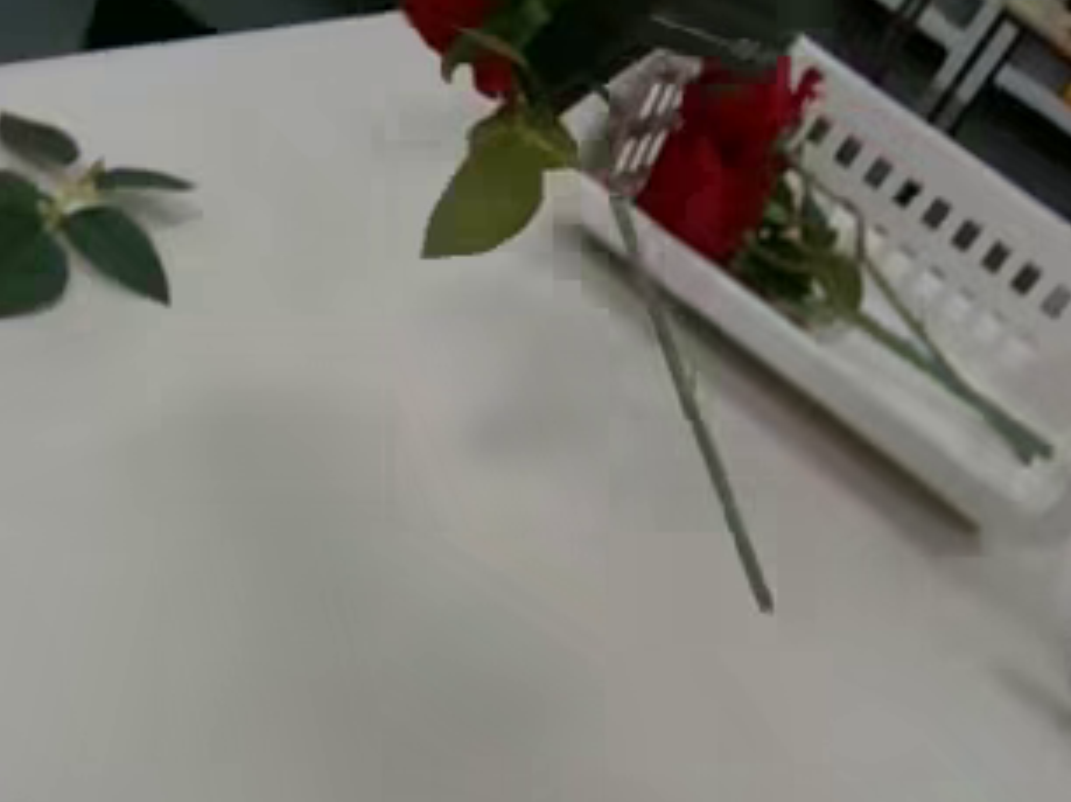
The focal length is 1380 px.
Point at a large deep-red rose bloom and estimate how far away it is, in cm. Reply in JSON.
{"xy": [719, 169], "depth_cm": 78.1}
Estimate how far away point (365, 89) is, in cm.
82.1
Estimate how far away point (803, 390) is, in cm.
75.8
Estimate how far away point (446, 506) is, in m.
0.55
